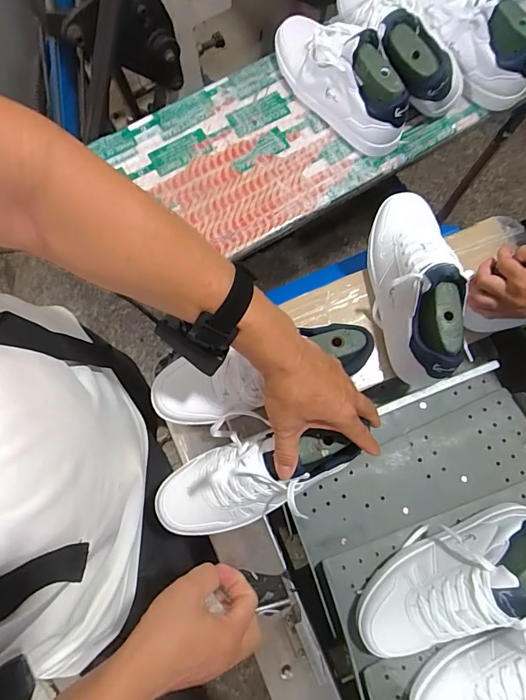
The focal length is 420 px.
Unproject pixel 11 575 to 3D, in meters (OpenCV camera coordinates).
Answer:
(-0.168, 0.151, 0.278)

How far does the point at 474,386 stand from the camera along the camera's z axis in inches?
25.65

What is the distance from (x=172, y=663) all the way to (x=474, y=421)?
51.2 centimetres

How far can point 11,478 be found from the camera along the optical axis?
0.932 ft

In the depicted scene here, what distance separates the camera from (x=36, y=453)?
303mm

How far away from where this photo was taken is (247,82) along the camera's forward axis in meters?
0.76

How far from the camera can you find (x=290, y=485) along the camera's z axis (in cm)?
45.2

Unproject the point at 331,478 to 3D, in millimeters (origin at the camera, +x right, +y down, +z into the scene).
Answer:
(101, 191, 617)

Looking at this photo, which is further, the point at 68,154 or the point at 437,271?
the point at 437,271

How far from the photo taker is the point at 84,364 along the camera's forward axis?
44.0 cm

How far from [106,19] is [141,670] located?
40.59 inches

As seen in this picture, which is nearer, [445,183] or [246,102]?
[246,102]

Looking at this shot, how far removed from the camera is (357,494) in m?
0.61

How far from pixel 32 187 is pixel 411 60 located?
0.63m

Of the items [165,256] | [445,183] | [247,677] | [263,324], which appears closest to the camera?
[165,256]

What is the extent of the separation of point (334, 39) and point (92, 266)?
0.62 m

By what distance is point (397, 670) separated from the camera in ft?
1.78

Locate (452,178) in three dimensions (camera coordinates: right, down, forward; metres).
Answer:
(0.646, -0.585, 1.423)

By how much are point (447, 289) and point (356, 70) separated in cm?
40.7

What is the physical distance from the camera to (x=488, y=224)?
0.64 m

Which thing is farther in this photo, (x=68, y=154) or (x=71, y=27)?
(x=71, y=27)

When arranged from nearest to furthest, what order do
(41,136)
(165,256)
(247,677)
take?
(41,136), (165,256), (247,677)

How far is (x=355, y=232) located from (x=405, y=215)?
833 millimetres
